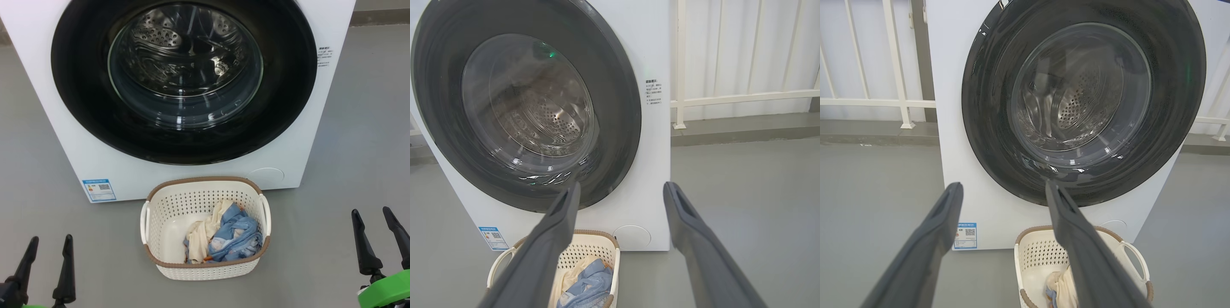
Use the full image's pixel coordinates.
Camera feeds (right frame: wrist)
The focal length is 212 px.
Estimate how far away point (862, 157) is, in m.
1.031
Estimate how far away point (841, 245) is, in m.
0.585
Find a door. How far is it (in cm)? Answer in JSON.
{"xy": [994, 140], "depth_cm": 42.5}
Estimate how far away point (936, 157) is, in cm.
106.7
